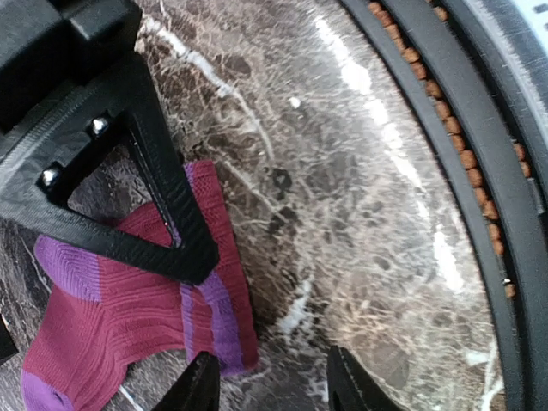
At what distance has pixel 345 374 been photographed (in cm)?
7.2

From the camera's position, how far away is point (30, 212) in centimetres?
6.1

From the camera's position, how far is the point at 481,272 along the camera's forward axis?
0.104 metres

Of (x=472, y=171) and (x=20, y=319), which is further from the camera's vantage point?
(x=20, y=319)

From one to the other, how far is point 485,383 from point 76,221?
0.187 metres

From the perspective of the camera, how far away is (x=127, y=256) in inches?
3.29

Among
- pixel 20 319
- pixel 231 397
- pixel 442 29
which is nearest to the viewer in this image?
pixel 442 29

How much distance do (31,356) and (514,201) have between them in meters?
0.310

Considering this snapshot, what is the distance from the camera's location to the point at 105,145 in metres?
0.094

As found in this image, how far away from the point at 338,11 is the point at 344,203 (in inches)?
3.40

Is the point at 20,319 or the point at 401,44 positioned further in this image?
the point at 20,319

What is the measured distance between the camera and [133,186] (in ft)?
0.436

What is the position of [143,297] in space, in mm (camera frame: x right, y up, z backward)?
(-62, -44, -127)

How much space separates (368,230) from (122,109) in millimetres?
98

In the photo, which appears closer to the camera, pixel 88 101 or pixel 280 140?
pixel 88 101

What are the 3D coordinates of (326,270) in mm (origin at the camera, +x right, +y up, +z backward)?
(22, -26, -117)

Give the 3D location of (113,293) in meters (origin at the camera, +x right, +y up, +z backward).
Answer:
(-0.081, -0.045, -0.129)

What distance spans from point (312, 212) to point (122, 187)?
0.093 meters

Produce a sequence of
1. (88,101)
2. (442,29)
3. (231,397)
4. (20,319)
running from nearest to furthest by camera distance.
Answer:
1. (88,101)
2. (442,29)
3. (231,397)
4. (20,319)

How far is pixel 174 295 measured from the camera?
0.123m

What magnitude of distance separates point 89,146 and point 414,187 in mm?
116

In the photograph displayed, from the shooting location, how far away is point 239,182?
0.123 m

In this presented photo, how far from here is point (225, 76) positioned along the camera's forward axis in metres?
0.122
